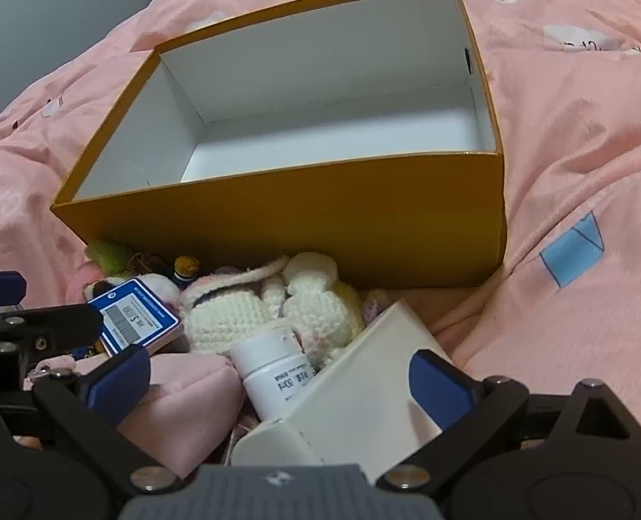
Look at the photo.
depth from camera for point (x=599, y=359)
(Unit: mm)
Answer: approx. 124 millimeters
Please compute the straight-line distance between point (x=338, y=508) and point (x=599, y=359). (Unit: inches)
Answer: approx. 5 inches
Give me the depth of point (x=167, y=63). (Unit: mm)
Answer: approx. 398 millimeters
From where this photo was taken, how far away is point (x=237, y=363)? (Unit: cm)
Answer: approx. 18 centimeters
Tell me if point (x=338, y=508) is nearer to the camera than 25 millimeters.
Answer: no
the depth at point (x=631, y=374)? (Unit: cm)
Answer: approx. 11 centimeters
